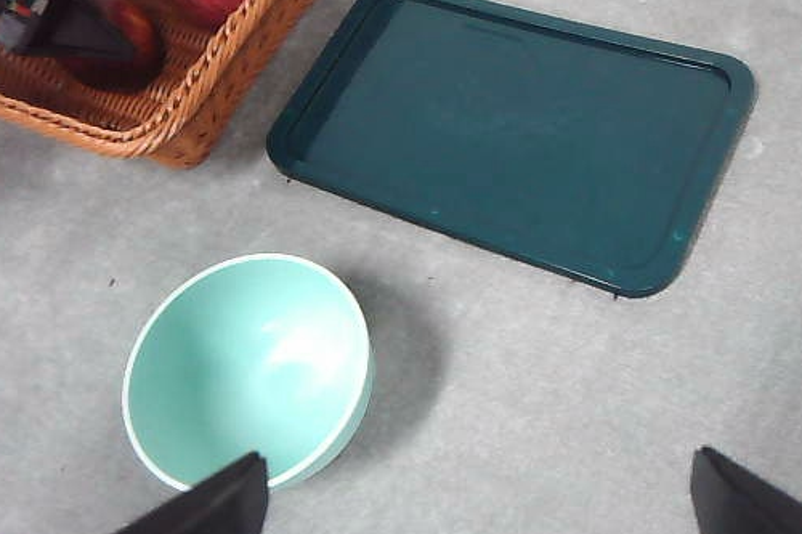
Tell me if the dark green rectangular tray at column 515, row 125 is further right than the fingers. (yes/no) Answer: yes
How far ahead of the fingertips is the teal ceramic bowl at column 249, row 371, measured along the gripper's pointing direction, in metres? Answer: 0.253 m
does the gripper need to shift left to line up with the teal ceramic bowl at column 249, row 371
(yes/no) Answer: yes
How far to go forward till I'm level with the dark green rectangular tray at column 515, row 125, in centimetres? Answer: 34.1 cm
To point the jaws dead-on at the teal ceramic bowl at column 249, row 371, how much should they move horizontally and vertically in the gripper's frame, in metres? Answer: 0.127 m to the left, 0.109 m down
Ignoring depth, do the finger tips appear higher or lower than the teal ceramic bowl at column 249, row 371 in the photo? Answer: lower
